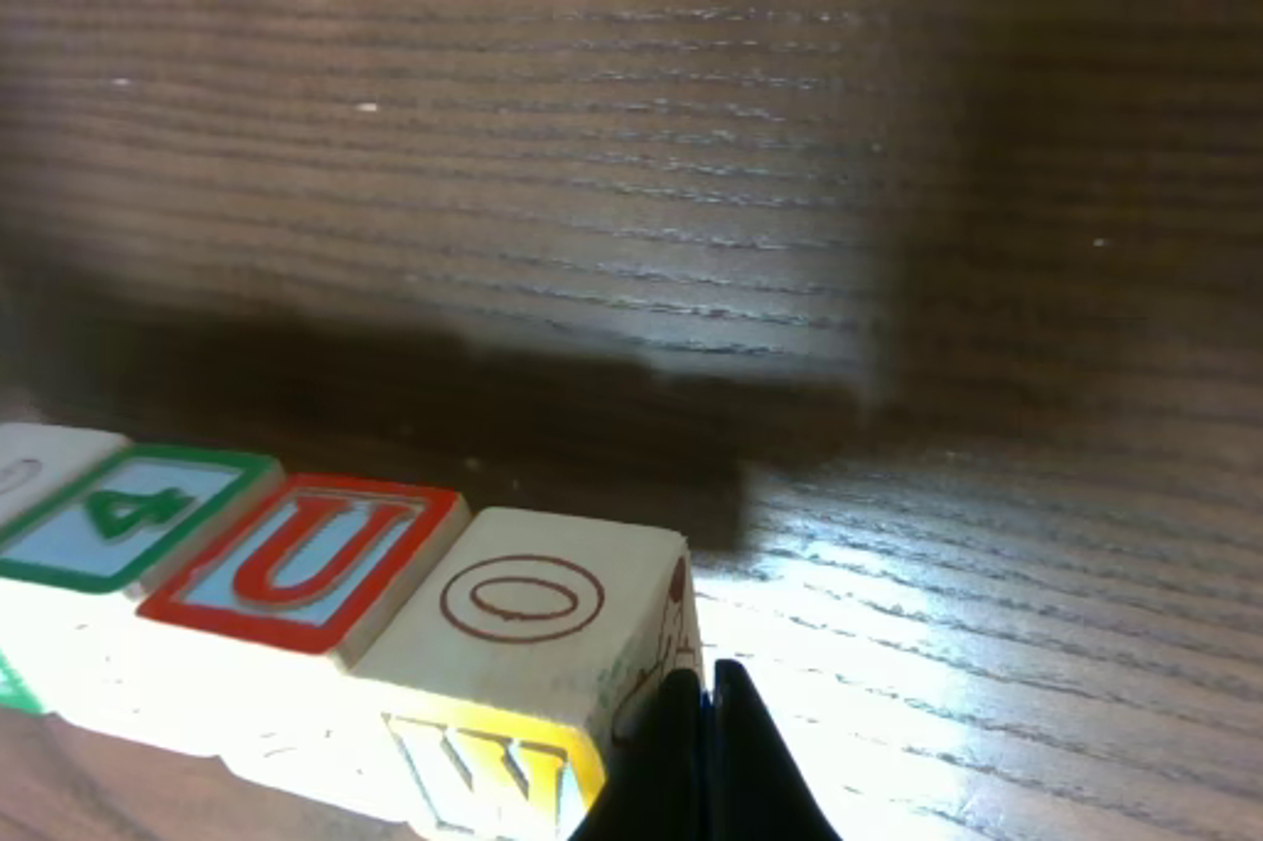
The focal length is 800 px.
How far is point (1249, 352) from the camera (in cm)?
9.6
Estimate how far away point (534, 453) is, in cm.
13.1
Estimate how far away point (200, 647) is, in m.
0.093
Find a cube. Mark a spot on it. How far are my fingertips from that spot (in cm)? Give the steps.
Where the fingertips would meet: at (681, 732), depth ≈ 9.5 cm
Cube: at (512, 667), depth ≈ 8.6 cm
Ahead = object depth − fingertip depth = 8.6 − 9.5 = -0.9 cm
Right of the fingertips ≈ -1.8 cm
Down from the fingertips ≈ -1.0 cm
Total distance = √(ahead² + right² + down²) = √((-0.9)² + (-1.8)² + (-1.0)²) = 2.2 cm
